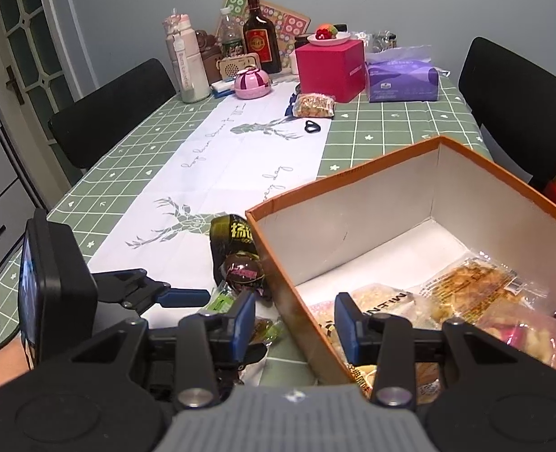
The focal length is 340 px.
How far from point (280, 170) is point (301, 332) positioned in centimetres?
33.2

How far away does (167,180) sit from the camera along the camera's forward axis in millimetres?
563

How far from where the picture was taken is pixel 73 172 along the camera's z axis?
173.4 cm

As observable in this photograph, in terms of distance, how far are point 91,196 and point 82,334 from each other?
0.536m

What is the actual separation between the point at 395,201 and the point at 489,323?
0.188 m

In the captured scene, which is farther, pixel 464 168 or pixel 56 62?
pixel 56 62

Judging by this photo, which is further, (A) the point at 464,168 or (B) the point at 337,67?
(B) the point at 337,67

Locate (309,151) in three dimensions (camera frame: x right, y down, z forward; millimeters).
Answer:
(52, -123, 546)

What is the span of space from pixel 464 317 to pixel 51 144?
6.880 ft

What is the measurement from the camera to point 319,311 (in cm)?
30.8

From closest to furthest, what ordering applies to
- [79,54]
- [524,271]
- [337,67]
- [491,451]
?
[491,451] < [524,271] < [337,67] < [79,54]

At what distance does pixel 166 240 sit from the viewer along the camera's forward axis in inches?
17.40

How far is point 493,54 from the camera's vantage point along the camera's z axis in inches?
22.12

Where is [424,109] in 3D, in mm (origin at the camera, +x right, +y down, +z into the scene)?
(293, -233, 605)

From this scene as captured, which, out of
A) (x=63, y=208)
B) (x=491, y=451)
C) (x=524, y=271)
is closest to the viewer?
(x=491, y=451)

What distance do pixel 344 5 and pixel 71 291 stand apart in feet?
3.128

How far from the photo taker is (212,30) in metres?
0.920

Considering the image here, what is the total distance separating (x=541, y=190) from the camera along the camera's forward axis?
476 millimetres

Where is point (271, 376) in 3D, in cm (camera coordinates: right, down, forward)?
(-0.6, 13.2, 27.6)

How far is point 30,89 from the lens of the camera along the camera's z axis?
4.477 feet

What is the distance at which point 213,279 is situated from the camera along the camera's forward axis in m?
0.376

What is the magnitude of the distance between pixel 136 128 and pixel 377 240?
27.39 inches

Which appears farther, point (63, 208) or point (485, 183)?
point (63, 208)
